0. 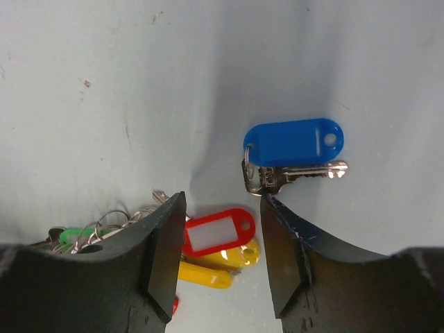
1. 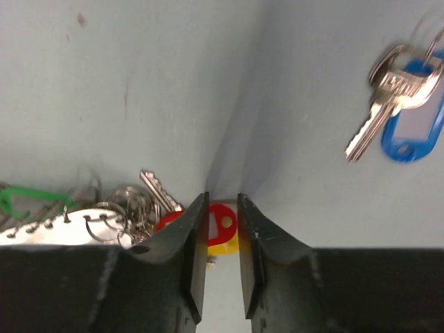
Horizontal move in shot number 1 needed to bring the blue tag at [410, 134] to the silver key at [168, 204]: left.
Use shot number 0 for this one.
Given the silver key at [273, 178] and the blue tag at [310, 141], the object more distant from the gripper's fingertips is the blue tag.
